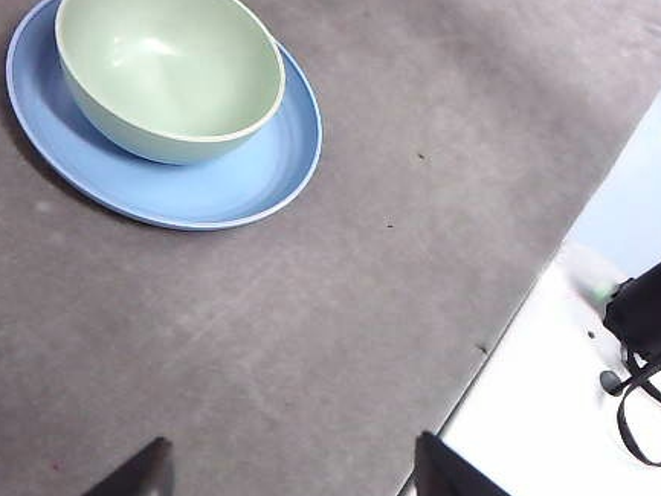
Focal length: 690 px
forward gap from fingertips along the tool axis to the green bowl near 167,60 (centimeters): 39.4
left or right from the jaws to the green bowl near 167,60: left
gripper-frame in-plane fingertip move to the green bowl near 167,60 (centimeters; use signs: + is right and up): (-9.0, 5.2)
